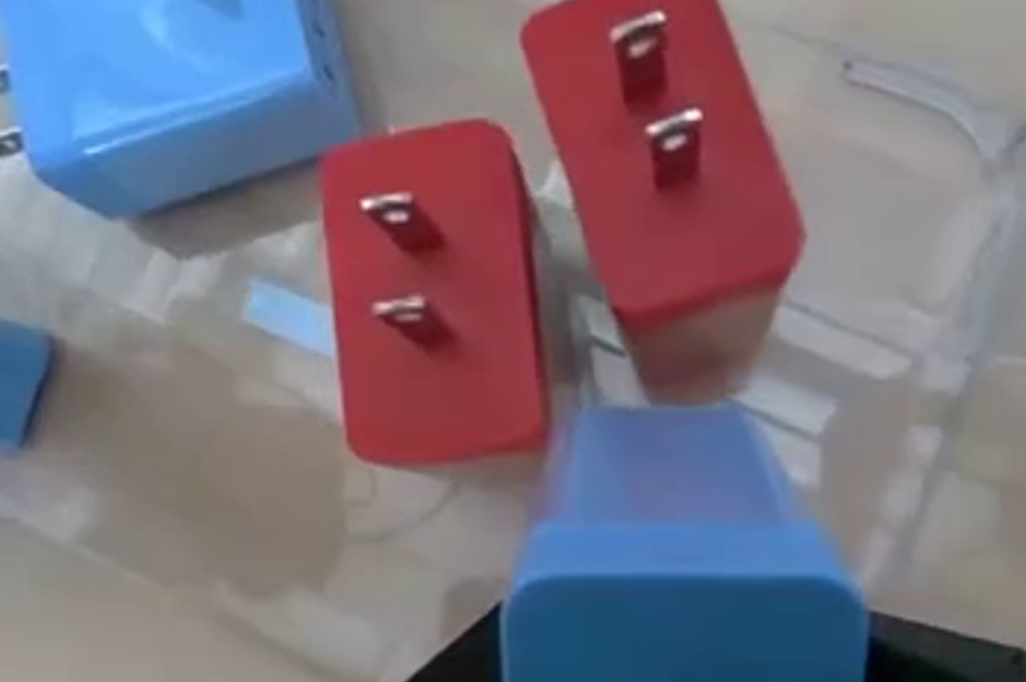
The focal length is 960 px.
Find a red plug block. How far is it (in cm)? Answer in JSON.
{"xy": [645, 89], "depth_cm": 12.7}
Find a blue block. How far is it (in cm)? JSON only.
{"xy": [683, 607], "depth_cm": 7.2}
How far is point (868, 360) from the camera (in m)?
0.181
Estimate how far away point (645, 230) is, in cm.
12.7
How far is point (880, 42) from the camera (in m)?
0.185
